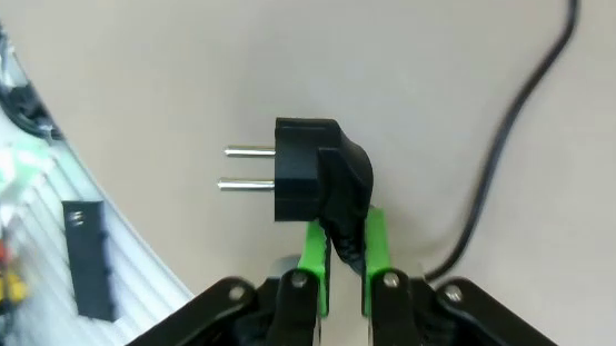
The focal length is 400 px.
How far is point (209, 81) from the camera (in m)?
0.256
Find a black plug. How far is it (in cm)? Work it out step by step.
Pixel: (321, 181)
Edge pixels: (287, 221), (341, 130)
Size in pixels = sqrt((341 - 287)**2 + (221 - 130)**2) = 106 px
Actual size ~ 3.3 cm
Depth = focal length * actual size / size in pixels = 400 * 3.3 / 106 = 12.5 cm
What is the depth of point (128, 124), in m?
0.261
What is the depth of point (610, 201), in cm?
22.5
